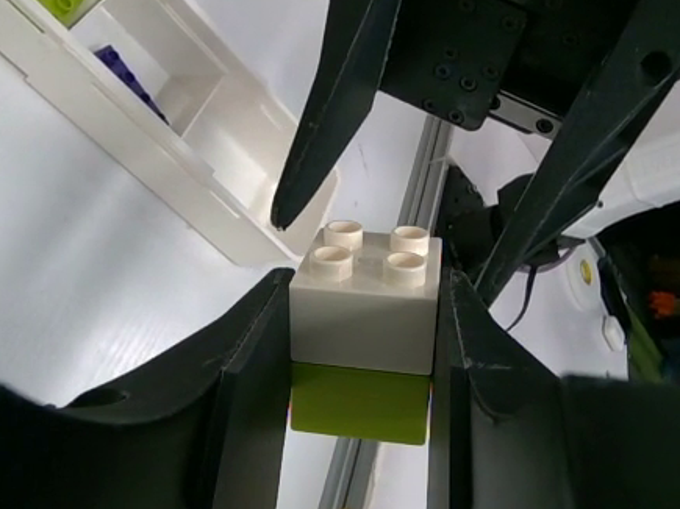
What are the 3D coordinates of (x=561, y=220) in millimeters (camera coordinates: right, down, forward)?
(73, -11, 197)

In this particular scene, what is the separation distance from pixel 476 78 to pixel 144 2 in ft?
0.93

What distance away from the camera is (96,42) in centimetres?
40.3

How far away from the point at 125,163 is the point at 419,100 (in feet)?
0.80

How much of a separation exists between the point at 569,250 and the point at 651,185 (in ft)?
0.78

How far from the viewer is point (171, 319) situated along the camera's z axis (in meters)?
0.41

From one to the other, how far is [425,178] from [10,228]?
45.4 cm

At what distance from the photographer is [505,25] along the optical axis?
0.18 metres

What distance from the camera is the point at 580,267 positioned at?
38.66 inches

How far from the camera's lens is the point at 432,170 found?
2.309 ft

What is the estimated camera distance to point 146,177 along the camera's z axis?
40.5cm

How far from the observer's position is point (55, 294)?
355mm

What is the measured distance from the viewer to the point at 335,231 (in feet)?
0.48

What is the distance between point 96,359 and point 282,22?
348 millimetres

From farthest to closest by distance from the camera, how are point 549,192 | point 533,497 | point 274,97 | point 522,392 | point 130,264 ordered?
1. point 274,97
2. point 130,264
3. point 549,192
4. point 522,392
5. point 533,497

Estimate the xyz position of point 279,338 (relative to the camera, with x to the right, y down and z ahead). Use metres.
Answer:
(-0.012, 0.016, 0.122)

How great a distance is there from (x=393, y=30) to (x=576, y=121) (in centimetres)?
6.6

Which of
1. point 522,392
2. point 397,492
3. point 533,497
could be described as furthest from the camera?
point 397,492

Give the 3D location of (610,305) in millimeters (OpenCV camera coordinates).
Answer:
(478, 89, 1064)

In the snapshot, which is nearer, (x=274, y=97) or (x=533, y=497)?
(x=533, y=497)

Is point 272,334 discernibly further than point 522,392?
Yes

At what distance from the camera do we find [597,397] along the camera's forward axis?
3.8 centimetres

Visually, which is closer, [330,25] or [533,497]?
[533,497]
